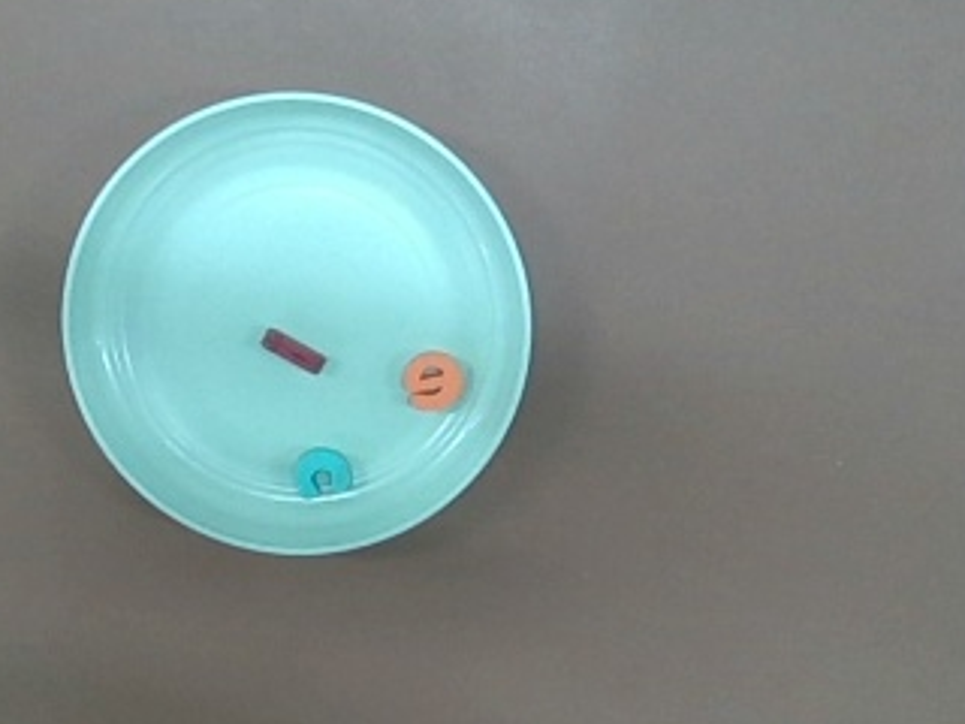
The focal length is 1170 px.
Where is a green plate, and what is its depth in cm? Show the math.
Pixel: (303, 215)
Edges: (64, 324), (529, 324)
Apparent size = 529 - 64 = 465 px
Real size ≈ 19.5 cm
Distance from the camera = focal length × real size / apparent size = 1170 × 19.5 / 465 = 49.1 cm
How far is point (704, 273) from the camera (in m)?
0.507
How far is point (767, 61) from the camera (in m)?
0.485
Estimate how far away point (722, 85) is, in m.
0.488
